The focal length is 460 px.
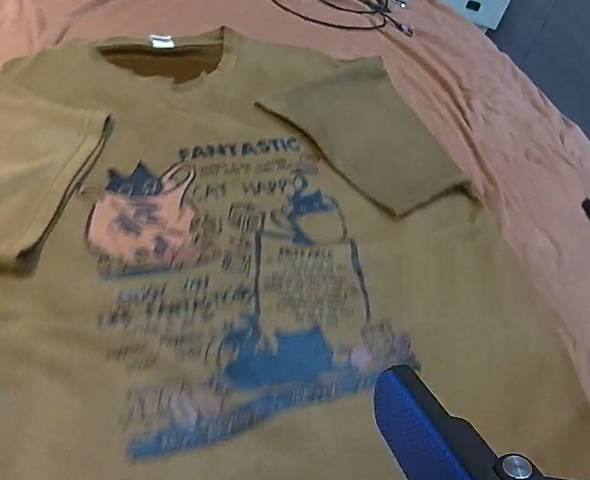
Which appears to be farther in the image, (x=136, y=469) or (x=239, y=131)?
(x=239, y=131)

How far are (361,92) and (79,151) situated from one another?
31.7 centimetres

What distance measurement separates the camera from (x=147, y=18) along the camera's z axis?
485 mm

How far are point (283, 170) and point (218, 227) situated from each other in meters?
0.090

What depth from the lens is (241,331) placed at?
0.277 meters

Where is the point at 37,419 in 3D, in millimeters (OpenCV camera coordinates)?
(-133, 100, 204)

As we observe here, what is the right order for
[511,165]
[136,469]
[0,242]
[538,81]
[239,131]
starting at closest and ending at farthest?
[136,469], [0,242], [239,131], [511,165], [538,81]

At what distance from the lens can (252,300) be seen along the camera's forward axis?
294 millimetres

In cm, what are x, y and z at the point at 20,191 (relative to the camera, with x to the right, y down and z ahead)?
(-19.6, -3.6, 28.5)

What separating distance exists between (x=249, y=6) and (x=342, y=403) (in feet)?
1.738

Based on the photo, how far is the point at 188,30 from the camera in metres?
0.491

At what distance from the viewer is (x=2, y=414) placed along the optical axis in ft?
0.646

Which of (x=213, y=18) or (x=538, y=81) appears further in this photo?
(x=538, y=81)

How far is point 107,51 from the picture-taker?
1.384ft

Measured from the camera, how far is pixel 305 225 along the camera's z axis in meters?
0.350

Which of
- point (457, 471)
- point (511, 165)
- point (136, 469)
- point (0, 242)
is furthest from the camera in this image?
point (511, 165)

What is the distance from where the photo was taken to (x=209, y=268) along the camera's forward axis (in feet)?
0.974

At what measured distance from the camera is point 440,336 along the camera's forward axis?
0.321m

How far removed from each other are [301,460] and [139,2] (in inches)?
21.37

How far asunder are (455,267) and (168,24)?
41.5cm

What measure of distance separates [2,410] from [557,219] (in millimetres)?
570

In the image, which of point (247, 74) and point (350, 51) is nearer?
point (247, 74)

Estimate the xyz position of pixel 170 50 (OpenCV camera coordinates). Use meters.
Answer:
(-0.127, -0.205, 0.449)
